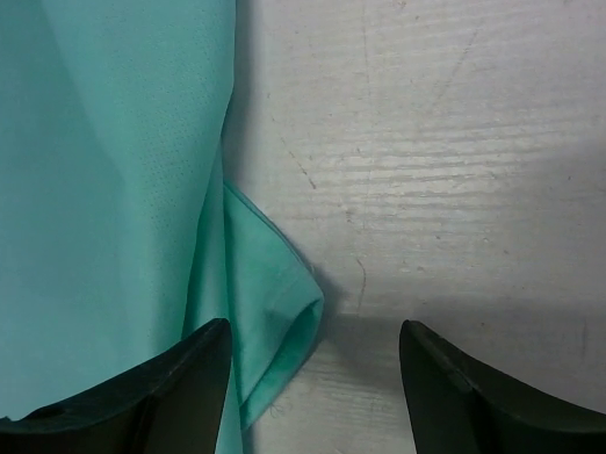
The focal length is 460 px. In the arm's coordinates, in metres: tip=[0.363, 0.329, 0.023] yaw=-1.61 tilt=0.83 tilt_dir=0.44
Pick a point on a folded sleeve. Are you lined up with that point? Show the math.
Folded sleeve: at (278, 296)
Where the gripper would land if lowered straight down: (321, 315)
Gap right in the image ≈ -0.017 m
Gap up in the image ≈ 0.004 m
Image right, in the arm's axes = (cos(yaw), sin(yaw)) = (cos(-1.61), sin(-1.61)) = (-0.039, -0.999)
Image up, in the arm's axes = (-sin(yaw), cos(yaw)) = (0.999, -0.039)
Move = gap right × image right + gap up × image up = -0.017 × (-0.039, -0.999) + 0.004 × (0.999, -0.039) = (0.005, 0.017) m
New position = tip + move = (0.363, 0.329) + (0.005, 0.017) = (0.368, 0.346) m
Distance to move = √(0.005² + 0.017²) = 0.018 m
Lined up (within 0.02 m)? 0.018 < 0.02, so yes
